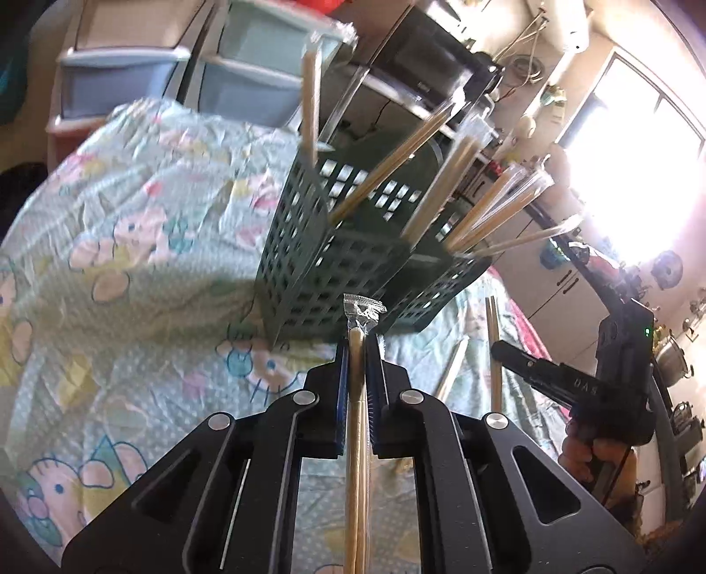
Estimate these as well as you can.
Along the camera's viewing axis, pixel (x=464, y=153) is one hundred three millimetres out.
Of pixel (x=542, y=291) and pixel (x=407, y=304), the camera is closer to pixel (x=407, y=304).
Along the camera's viewing axis, pixel (x=481, y=299) is three hundred ninety-four millimetres out.
Relative to the camera, pixel (x=507, y=124) is deeper than pixel (x=522, y=196) by one thousand two hundred twenty-nine millimetres.
The picture puts pixel (x=579, y=364) at a depth of one thousand one hundred seventy-seven millimetres.
